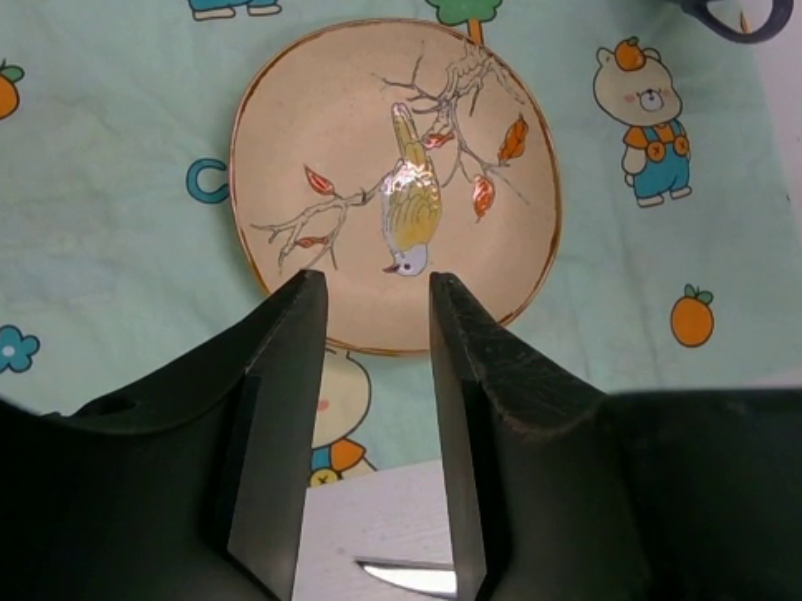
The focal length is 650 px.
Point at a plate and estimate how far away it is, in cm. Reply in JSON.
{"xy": [391, 154], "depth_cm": 38.6}
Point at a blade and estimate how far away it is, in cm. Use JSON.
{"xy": [396, 568], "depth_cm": 35.4}
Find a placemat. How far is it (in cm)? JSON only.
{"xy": [80, 30], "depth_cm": 35.9}
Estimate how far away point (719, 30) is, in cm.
42.1
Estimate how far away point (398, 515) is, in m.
0.359
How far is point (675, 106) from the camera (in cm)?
45.3
